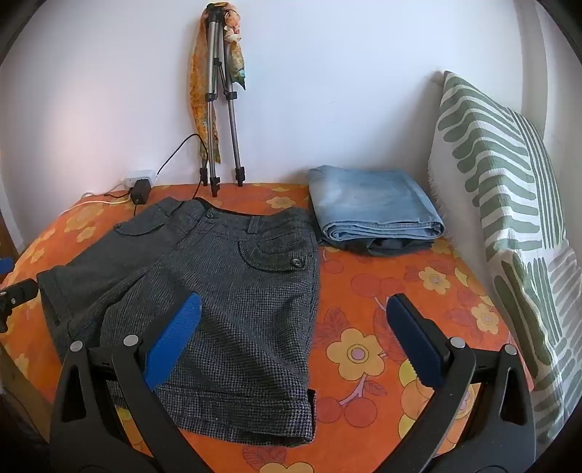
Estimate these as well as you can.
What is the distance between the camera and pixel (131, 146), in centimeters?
around 52.4 cm
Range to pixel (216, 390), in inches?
around 6.1 in
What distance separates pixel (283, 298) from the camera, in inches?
around 10.3 in
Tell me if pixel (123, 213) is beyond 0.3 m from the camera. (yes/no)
yes
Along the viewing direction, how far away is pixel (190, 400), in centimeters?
around 14.8 cm
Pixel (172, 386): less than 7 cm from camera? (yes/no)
no
